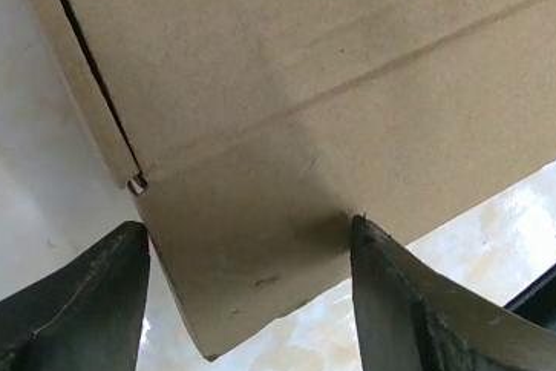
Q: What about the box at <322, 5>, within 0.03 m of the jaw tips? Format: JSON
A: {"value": false}
